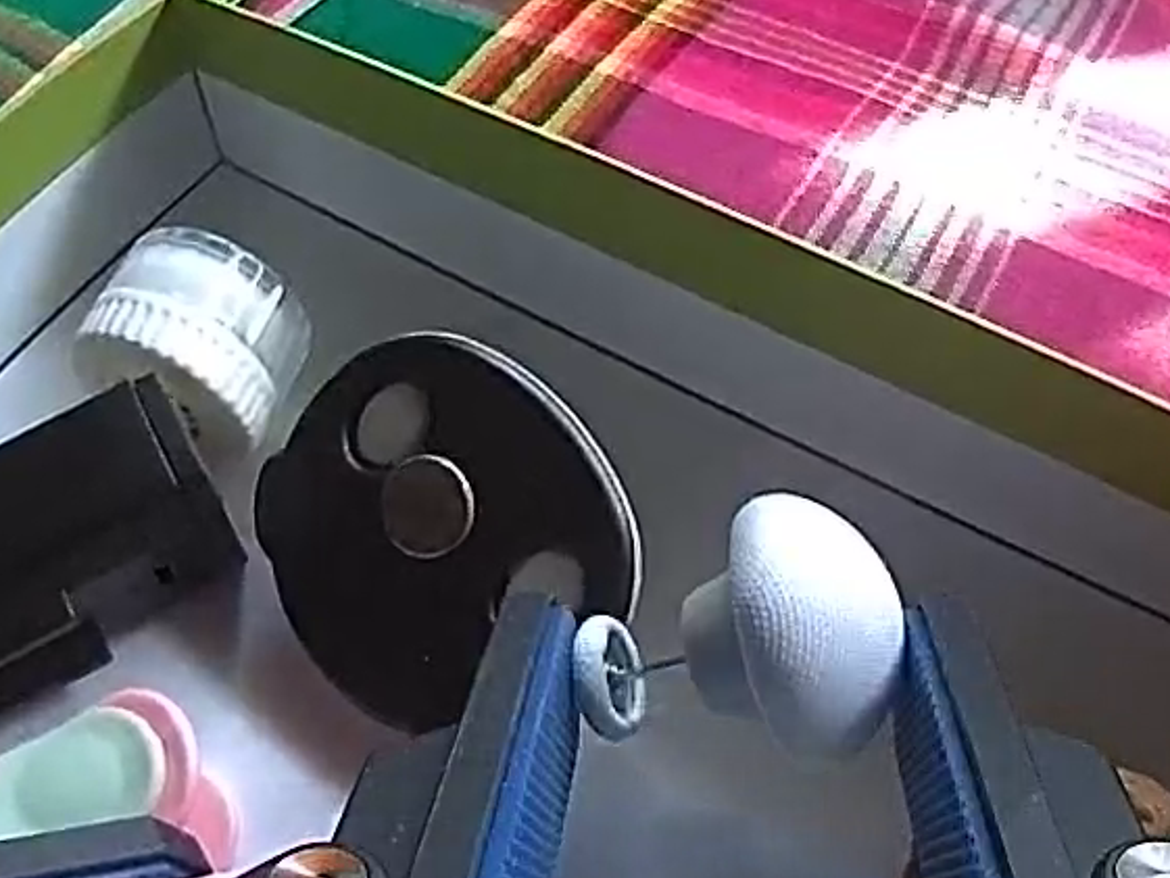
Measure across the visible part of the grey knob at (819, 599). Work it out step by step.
Real size ≈ 2.0 cm
Edge pixels: (756, 721), (858, 527)
Size in the image = √((858 - 756)² + (721 - 527)²) = 219 px
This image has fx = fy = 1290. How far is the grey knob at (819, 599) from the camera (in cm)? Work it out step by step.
Distance = focal length × real size / size in the image = 1290 × 2.0 / 219 = 11.8 cm
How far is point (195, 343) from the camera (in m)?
0.139
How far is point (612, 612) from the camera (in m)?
0.129
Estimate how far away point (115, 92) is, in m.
0.166
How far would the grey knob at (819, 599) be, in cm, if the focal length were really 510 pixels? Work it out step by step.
Distance = focal length × real size / size in the image = 510 × 2.0 / 219 = 4.7 cm
